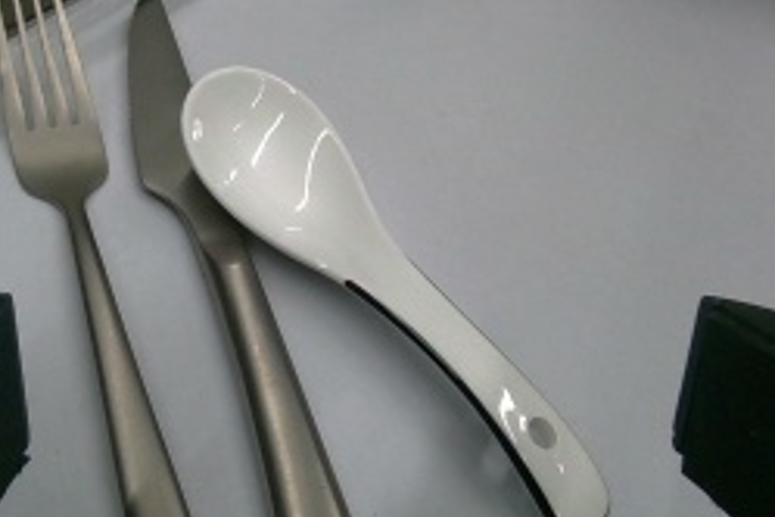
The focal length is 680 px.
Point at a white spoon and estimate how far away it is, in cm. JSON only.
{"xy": [269, 154], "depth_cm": 16.9}
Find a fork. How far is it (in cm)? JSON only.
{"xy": [57, 147], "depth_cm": 17.9}
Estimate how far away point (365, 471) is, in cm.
13.6
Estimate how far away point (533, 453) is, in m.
0.132
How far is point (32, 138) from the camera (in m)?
0.180
